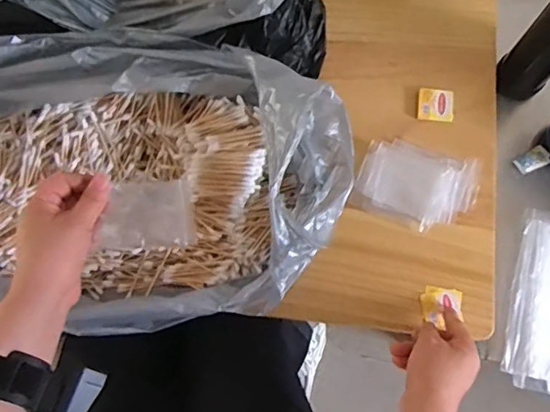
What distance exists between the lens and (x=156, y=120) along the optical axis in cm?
62.2

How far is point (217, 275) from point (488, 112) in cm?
39.8

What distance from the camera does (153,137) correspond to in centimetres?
63.6

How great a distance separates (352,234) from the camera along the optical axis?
632mm

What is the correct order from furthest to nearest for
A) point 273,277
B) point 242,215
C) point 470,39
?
1. point 470,39
2. point 242,215
3. point 273,277

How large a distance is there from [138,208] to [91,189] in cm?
15.0

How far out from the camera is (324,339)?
1.075m

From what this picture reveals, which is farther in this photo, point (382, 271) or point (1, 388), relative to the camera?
point (382, 271)

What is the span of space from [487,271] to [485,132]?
0.579 ft

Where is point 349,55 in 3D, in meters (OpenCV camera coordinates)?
(0.099, -0.199, 0.692)

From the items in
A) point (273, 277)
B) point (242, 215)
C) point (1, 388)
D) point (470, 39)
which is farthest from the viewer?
point (470, 39)

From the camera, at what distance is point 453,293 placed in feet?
1.992

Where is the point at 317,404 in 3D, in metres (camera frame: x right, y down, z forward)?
(0.088, 0.407, 1.070)

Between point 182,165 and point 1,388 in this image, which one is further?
point 182,165

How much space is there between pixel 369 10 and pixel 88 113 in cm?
39.2

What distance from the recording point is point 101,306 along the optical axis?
53.3 centimetres

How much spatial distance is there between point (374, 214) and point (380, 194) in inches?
1.02

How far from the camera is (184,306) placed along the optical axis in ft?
1.740

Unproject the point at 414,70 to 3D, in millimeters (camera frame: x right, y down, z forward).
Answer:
(184, -178, 688)

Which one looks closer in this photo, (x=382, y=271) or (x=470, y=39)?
(x=382, y=271)

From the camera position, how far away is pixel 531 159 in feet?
2.303

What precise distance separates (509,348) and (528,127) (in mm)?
324

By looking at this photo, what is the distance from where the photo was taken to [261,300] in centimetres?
56.1
